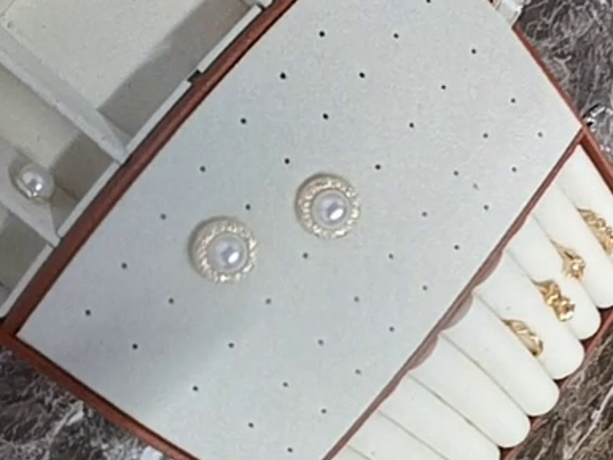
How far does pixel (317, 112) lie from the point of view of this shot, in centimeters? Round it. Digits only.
13
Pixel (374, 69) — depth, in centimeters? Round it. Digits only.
13
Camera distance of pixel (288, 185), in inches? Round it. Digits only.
5
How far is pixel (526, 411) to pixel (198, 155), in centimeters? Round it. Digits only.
13
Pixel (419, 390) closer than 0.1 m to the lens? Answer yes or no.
No.
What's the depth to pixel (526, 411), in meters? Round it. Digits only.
0.17
